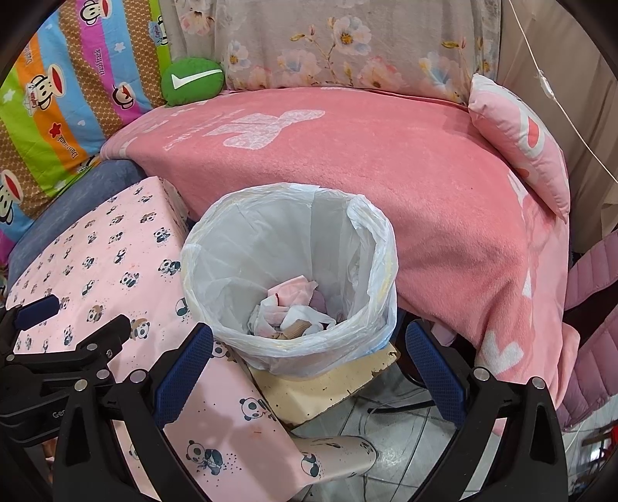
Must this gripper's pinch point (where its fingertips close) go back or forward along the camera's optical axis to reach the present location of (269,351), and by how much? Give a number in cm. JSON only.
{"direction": "forward", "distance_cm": 5.4}

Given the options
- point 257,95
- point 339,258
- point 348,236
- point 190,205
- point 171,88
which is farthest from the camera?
point 171,88

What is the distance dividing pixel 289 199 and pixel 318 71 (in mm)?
790

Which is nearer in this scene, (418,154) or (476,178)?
(476,178)

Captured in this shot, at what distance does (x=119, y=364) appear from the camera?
184 millimetres

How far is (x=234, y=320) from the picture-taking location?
13.59 inches

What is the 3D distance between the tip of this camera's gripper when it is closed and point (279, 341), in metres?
0.072

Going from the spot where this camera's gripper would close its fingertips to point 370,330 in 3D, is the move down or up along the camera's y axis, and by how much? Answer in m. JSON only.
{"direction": "down", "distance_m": 0.026}

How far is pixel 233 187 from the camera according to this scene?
0.418 metres

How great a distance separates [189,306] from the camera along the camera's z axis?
21.4 centimetres

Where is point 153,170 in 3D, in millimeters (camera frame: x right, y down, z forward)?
(-462, -264, 557)

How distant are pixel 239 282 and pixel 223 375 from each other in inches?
8.19

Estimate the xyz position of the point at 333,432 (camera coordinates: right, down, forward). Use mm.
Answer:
(83, 619, 698)

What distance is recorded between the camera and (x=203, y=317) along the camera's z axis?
7.87 inches

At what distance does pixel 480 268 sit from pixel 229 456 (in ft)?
1.147

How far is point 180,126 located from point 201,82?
57.4 cm

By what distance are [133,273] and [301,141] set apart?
356 millimetres

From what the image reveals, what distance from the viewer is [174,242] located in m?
0.306

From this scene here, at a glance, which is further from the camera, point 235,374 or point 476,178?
point 476,178

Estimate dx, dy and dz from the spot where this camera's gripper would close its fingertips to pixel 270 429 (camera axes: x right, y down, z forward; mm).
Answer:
(-34, 101, 29)

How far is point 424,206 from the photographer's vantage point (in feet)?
0.911

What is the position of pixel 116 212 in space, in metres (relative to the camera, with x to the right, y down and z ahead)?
(-0.416, -0.101, 0.381)

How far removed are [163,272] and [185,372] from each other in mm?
234

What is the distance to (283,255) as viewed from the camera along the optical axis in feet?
1.399

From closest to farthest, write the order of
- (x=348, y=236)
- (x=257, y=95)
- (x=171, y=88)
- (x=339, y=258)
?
(x=348, y=236), (x=339, y=258), (x=257, y=95), (x=171, y=88)

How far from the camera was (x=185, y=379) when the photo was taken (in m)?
0.079
